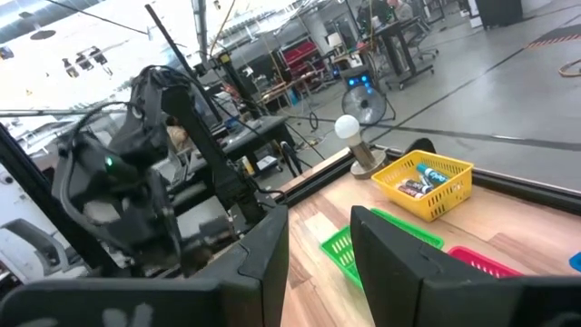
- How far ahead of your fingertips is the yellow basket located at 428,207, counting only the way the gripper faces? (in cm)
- Looks like 31.1 cm.
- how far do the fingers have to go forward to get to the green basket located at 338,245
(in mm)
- Roughly 298 mm.
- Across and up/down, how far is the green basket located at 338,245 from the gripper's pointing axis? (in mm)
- It's 62 mm right and 230 mm down in the gripper's frame.
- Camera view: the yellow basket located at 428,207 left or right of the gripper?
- Right, that's it.
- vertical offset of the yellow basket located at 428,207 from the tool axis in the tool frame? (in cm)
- It's 16.8 cm down.
